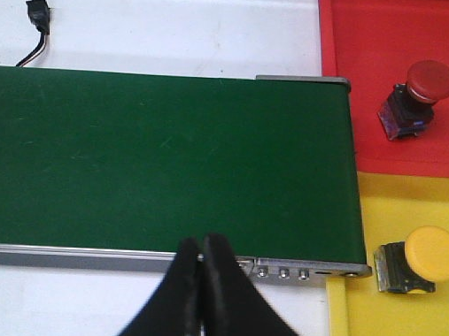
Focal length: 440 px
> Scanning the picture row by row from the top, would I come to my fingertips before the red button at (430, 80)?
no
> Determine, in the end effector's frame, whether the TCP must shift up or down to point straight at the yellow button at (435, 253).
down
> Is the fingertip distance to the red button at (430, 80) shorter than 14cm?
no
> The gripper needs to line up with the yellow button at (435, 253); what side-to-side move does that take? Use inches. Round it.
6in right
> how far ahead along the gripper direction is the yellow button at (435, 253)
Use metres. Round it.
approx. 0.15m
